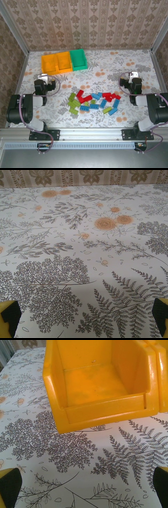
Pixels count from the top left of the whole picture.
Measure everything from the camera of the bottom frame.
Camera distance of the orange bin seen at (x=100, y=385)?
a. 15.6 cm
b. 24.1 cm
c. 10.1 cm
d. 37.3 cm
b. 24.1 cm
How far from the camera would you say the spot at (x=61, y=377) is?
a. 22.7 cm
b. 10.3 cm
a. 22.7 cm
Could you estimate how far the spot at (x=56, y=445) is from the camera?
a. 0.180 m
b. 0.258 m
a. 0.180 m
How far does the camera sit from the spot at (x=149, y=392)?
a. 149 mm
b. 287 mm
a. 149 mm
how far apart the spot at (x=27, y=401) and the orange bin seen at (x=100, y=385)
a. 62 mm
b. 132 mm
b. 132 mm
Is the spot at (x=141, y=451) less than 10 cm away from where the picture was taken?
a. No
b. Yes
a. No
